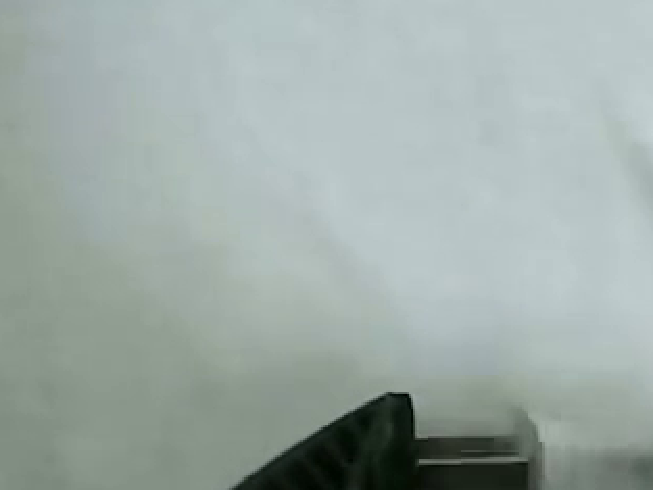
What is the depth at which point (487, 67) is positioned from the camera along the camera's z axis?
0.11m

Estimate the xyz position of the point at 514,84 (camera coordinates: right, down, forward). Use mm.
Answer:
(22, -19, 113)

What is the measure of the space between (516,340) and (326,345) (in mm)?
26

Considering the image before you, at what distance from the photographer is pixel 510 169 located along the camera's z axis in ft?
0.38

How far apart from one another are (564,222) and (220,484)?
0.218 feet

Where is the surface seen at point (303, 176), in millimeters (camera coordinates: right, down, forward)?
(-3, -9, 123)

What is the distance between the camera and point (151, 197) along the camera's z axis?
13.0 centimetres

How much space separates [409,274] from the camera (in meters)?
0.12

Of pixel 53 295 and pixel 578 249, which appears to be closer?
pixel 578 249

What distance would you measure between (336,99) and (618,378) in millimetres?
52

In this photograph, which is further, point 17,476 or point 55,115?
point 17,476

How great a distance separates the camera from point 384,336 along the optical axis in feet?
0.42

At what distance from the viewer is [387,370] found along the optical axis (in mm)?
130

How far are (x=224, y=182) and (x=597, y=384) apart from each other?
5.6 cm

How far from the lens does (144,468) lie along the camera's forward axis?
14.7cm

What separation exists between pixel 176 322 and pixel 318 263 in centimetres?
2.4

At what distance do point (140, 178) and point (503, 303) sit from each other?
0.05m

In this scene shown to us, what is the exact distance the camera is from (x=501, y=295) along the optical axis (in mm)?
122

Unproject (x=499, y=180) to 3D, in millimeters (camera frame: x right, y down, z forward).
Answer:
(21, -8, 117)

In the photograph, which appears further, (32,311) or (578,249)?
(32,311)

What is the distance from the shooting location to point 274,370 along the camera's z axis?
134 millimetres
